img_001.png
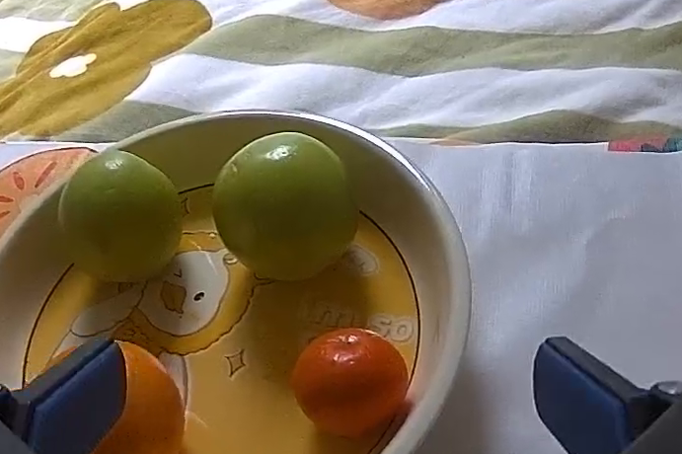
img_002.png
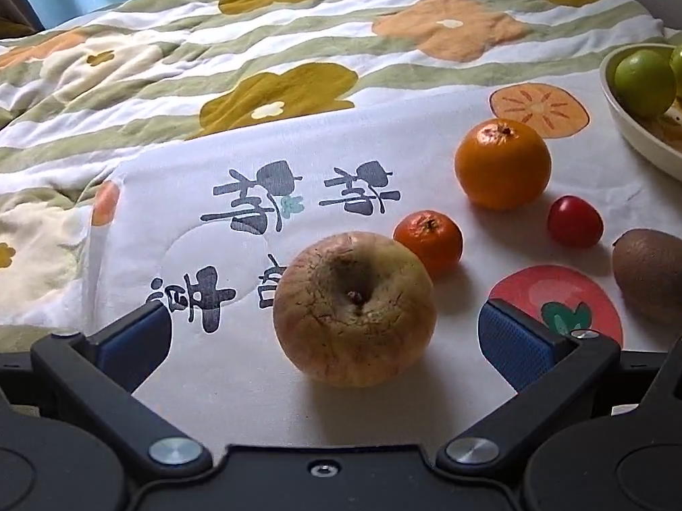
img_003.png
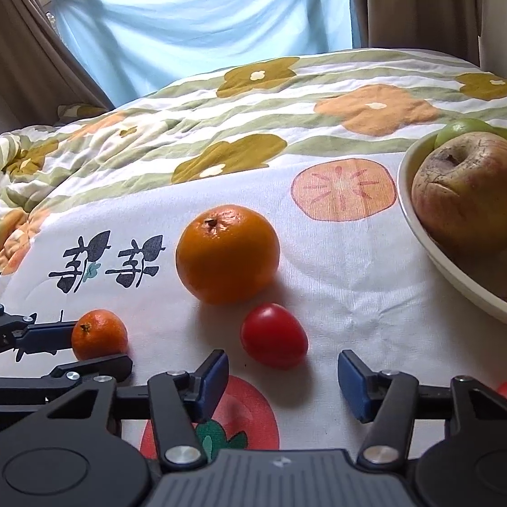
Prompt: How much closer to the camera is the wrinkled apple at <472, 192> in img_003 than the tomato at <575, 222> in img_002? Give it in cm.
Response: 12.8 cm

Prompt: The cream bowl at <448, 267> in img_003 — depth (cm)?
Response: 14.8 cm

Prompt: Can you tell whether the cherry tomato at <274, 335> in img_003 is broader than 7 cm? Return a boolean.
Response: false

